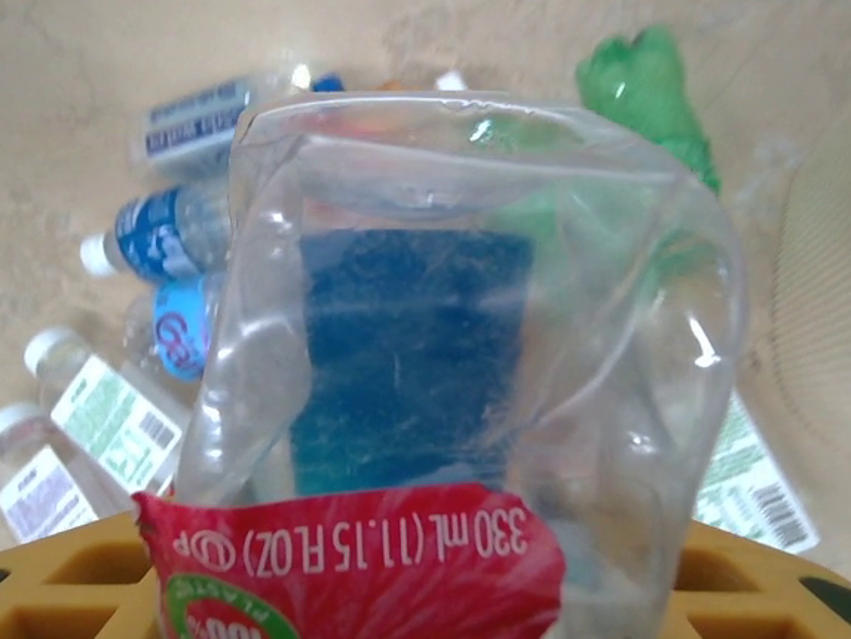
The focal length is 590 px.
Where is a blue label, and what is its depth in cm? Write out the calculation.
Location: (149, 234)
Edge pixels: (145, 198), (165, 281)
Apparent size = √((165 − 145)² + (281 − 198)²) = 85 px
Physical size ≈ 5.8 cm
Distance = focal length × physical size / apparent size = 590 × 5.8 / 85 = 40.3 cm
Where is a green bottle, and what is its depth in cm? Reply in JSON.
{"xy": [630, 83], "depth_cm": 33.9}
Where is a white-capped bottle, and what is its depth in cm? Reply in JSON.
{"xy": [49, 489], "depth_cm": 38.7}
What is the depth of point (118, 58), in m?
0.513
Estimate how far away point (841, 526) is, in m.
0.316
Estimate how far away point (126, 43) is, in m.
0.514
